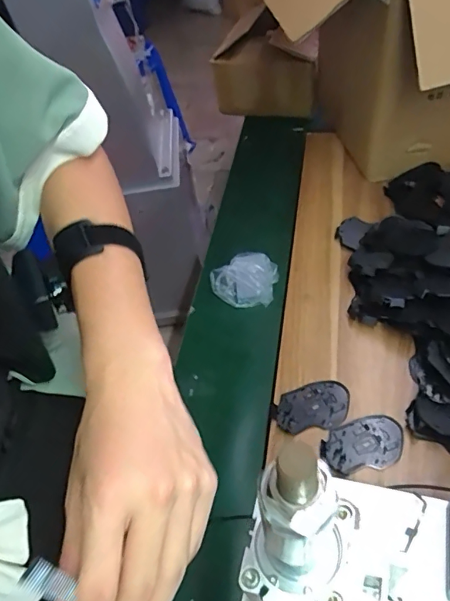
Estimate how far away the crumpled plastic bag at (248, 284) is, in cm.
86.4
